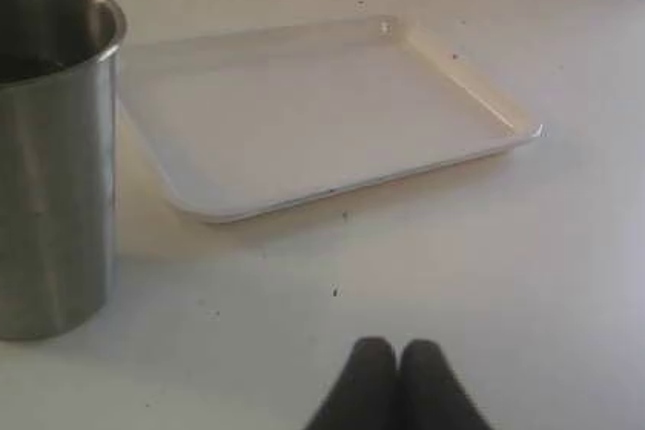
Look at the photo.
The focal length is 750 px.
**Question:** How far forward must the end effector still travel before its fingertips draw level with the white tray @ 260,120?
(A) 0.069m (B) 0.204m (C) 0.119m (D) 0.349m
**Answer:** D

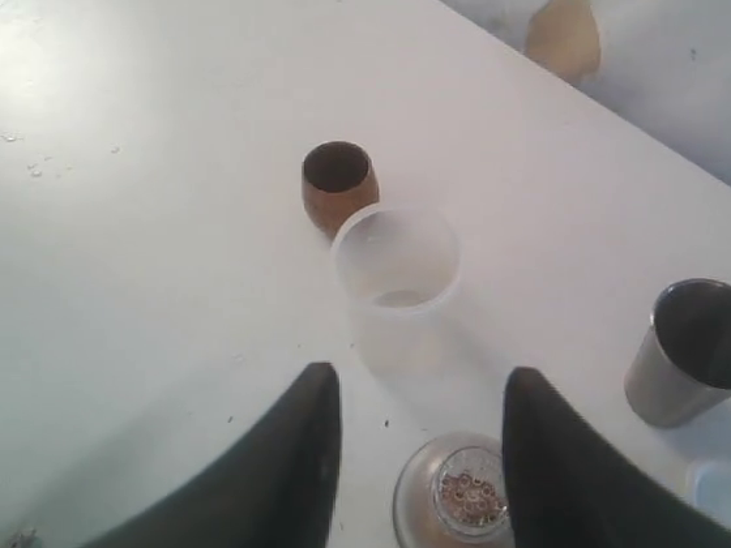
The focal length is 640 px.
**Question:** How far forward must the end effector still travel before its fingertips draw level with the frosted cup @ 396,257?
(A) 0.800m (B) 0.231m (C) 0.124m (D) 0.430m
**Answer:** D

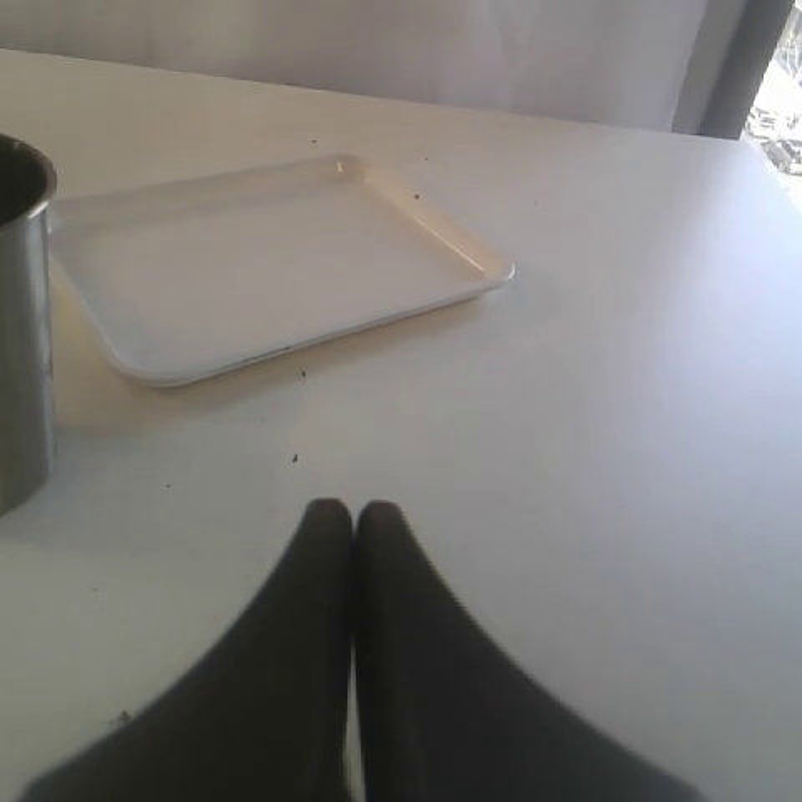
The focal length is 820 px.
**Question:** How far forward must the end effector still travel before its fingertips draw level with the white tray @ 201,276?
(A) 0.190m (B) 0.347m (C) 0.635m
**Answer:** B

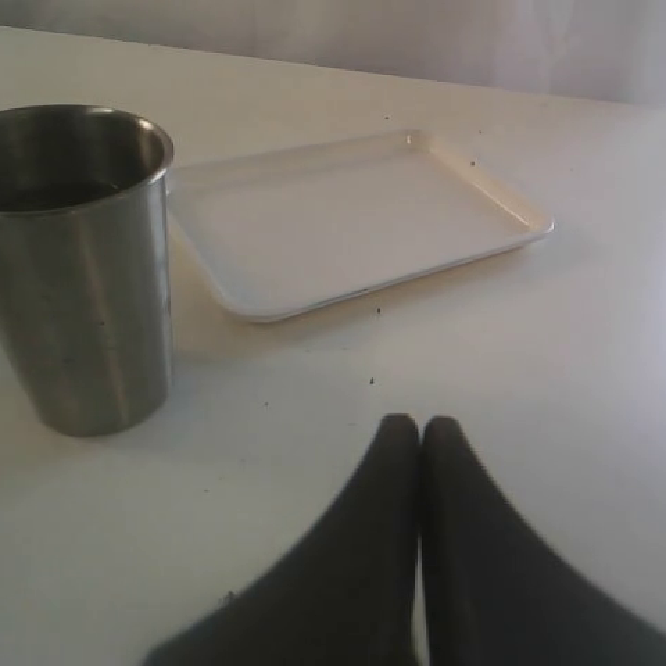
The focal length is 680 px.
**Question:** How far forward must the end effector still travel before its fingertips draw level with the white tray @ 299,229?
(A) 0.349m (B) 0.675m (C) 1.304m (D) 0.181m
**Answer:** A

